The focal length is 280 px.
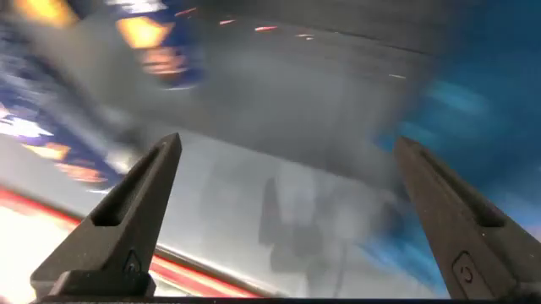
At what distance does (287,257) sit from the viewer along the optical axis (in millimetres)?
282

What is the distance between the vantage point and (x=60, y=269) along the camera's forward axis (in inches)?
2.41

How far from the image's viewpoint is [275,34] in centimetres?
35.8

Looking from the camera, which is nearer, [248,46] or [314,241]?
[314,241]

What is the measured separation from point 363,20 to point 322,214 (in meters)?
0.23

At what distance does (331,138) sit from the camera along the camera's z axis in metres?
0.33

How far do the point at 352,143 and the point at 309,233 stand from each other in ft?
0.37

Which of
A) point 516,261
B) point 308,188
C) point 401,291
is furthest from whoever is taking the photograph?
point 308,188

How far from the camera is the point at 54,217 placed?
1.047ft

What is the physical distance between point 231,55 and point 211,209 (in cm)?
20.8

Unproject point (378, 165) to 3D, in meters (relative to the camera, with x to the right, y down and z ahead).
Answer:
(0.122, 0.015, 0.309)

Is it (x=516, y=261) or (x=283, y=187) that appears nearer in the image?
(x=516, y=261)

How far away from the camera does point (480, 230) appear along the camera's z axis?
73mm

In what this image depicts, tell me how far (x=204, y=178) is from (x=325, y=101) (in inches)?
6.84

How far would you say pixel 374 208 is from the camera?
0.29 metres

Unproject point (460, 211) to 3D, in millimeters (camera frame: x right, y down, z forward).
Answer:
(56, 18, 80)

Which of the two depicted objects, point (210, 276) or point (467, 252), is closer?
point (467, 252)

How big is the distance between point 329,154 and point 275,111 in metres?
0.09

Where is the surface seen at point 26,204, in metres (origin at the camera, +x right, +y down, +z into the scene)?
(-0.286, 0.063, 0.324)

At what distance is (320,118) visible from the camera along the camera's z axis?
33.9 cm

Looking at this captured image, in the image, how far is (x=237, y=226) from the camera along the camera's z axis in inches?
11.81

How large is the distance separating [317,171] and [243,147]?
0.308ft

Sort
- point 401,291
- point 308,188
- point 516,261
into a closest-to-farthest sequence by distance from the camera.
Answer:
point 516,261
point 401,291
point 308,188
